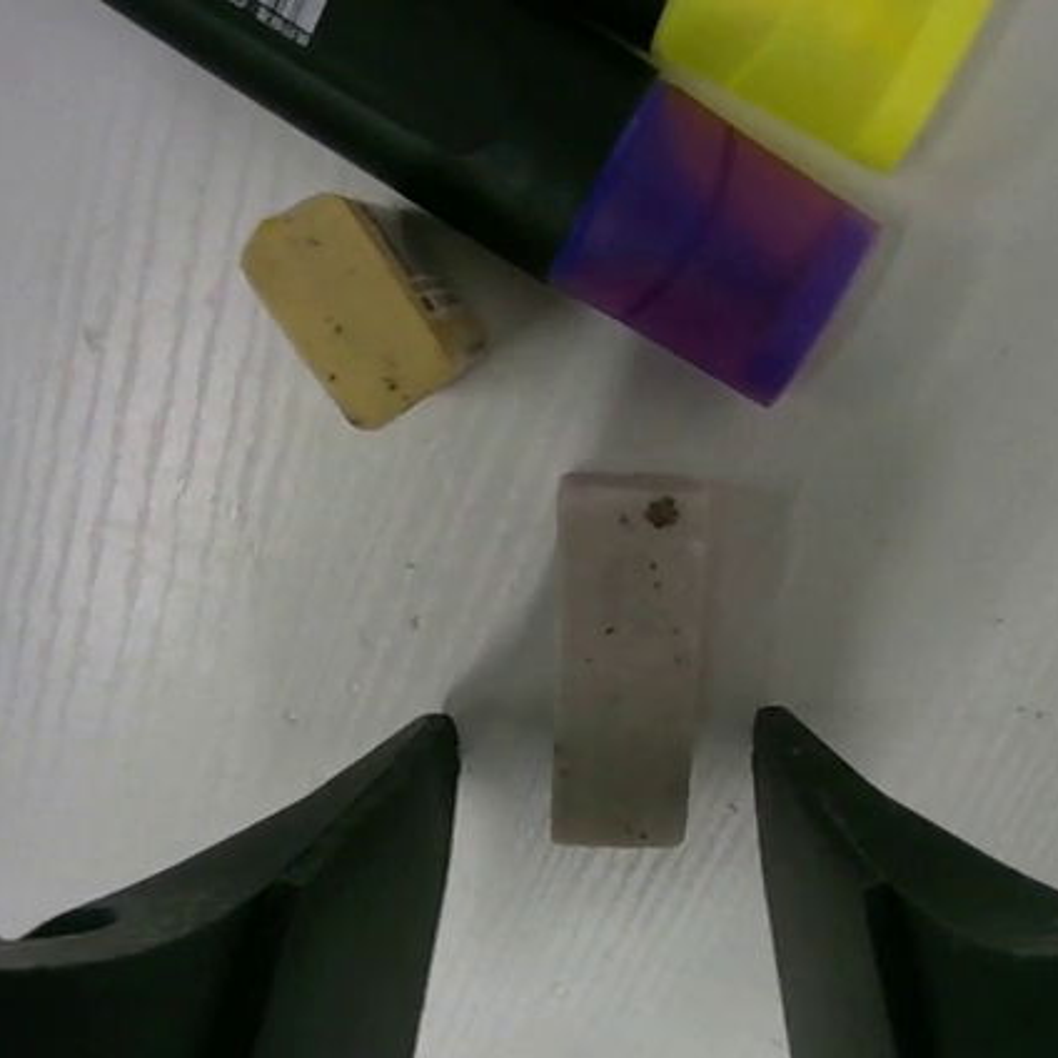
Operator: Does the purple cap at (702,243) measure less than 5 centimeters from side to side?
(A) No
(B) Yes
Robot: B
